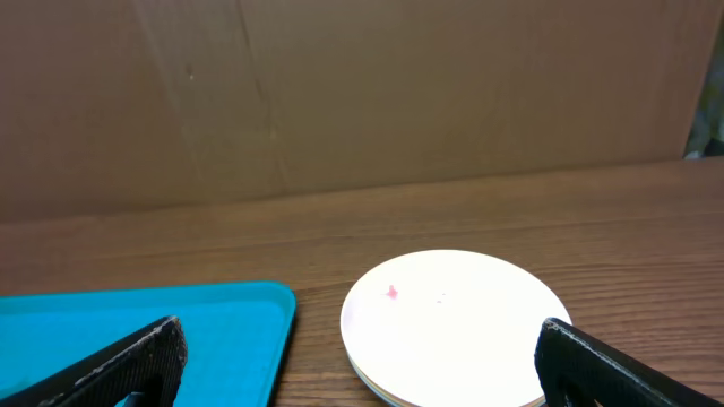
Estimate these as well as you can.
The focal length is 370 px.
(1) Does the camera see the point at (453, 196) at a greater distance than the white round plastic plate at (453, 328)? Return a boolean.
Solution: true
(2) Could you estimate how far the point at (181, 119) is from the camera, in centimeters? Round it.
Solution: 60 cm
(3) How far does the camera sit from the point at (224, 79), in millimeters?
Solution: 561 mm
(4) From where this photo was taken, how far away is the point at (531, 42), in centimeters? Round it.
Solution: 50 cm
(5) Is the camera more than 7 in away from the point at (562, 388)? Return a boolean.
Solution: false
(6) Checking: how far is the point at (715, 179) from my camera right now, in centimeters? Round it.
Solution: 50 cm
